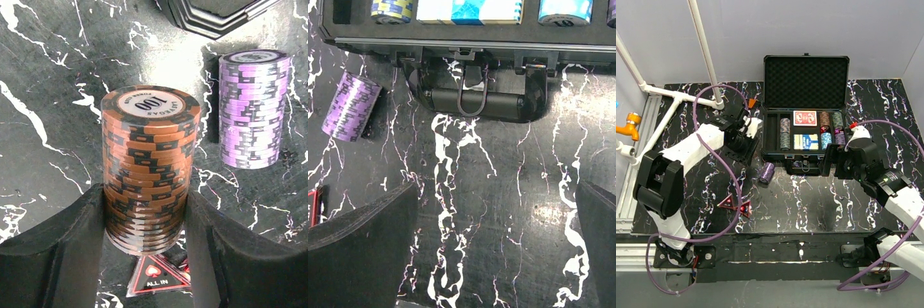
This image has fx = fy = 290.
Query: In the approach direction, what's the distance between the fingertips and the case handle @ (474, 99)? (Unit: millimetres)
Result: Close to 132 millimeters.
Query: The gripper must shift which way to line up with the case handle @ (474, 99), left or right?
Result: I'd say left.
